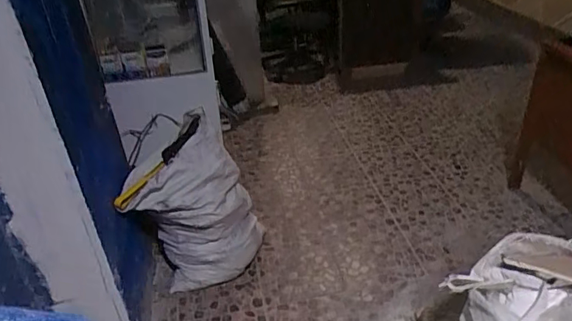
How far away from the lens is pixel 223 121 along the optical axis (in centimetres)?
263.2

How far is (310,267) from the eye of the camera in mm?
1890

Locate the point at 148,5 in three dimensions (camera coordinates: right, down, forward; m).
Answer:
(-0.603, -0.681, 2.120)

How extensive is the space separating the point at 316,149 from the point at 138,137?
3.235 ft

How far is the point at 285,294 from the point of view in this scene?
5.821 ft

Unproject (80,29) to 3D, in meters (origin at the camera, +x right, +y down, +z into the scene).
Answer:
(-0.577, -0.369, 1.356)

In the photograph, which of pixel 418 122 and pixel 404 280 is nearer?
pixel 404 280

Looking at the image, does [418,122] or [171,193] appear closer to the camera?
[171,193]

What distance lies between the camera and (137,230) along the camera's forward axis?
1591mm

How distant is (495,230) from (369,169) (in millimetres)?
651

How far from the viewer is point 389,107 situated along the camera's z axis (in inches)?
112.36

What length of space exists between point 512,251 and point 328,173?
4.125 feet

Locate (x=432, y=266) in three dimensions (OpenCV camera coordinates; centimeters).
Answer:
(56.4, 40.9, 186.0)

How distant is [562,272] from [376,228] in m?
0.974

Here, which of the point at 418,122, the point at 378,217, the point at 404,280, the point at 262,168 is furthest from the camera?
the point at 418,122

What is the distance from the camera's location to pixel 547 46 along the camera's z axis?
2.065 meters

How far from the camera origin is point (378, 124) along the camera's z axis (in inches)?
107.54

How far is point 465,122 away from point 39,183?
6.807 ft

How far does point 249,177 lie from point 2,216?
1.325m

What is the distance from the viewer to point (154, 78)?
166.3cm

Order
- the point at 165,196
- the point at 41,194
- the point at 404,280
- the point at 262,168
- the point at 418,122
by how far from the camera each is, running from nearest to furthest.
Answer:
the point at 41,194 < the point at 165,196 < the point at 404,280 < the point at 262,168 < the point at 418,122

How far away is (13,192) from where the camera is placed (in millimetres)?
1175
